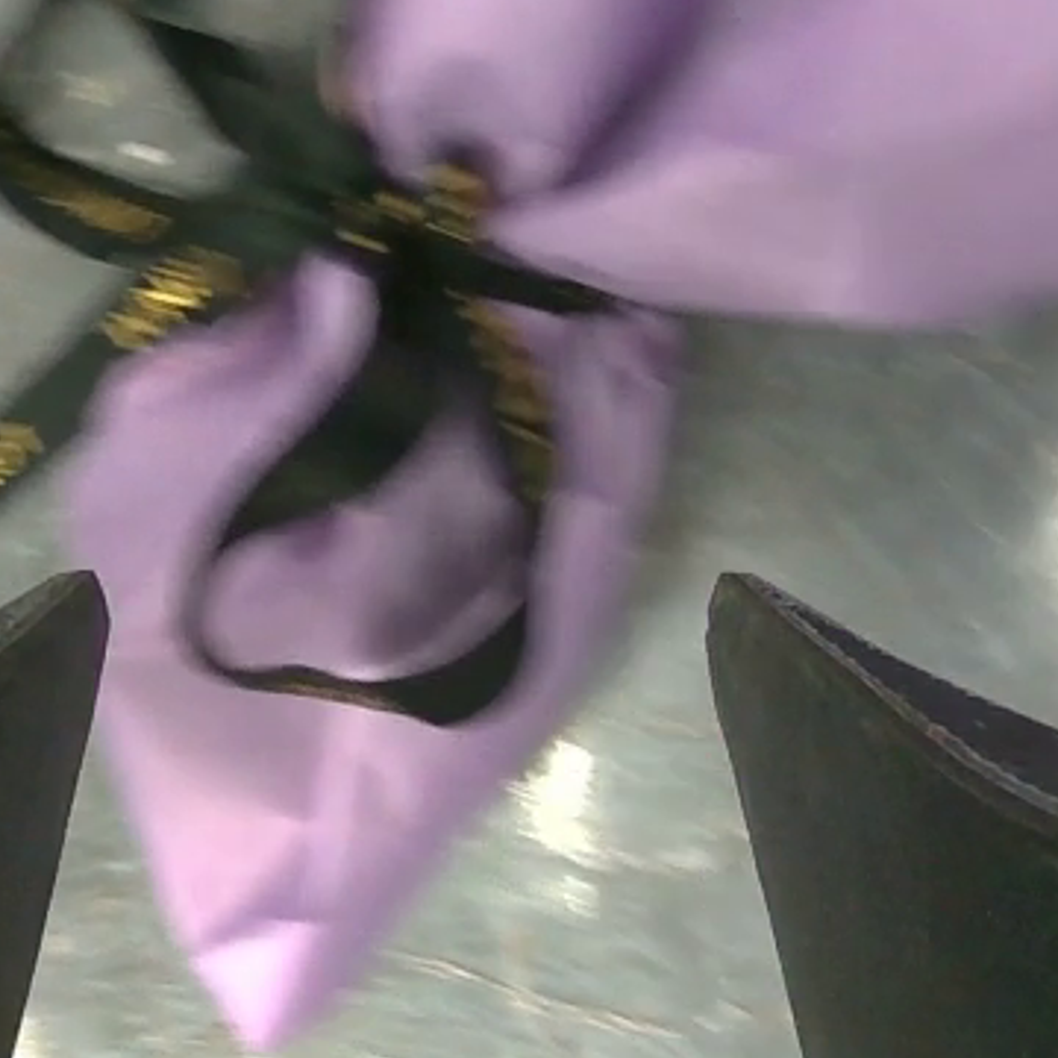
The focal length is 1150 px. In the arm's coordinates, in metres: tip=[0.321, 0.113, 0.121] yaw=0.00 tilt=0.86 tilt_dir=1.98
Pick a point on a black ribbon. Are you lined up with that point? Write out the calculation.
Black ribbon: at (310, 189)
Spot straight below the gripper: (531, 538)
Gap right in the picture: about -0.033 m
Gap up in the picture: about 0.058 m
Picture right, in the arm's axes = (cos(yaw), sin(yaw)) = (cos(0.00), sin(0.00)) = (1.000, 0.000)
Picture up, in the arm's axes = (-sin(yaw), cos(yaw)) = (0.000, 1.000)
Move = gap right * picture right + gap up * picture up = -0.033 * (1.000, 0.000) + 0.058 * (0.000, 1.000) = (-0.033, 0.058) m
Goal = tip + move = (0.321, 0.113) + (-0.033, 0.058) = (0.288, 0.171) m
Length of the move = sqrt((-0.033)^2 + 0.058^2) = 0.067 m
Lined up (within 0.02 m)? 0.067 >= 0.02, so no
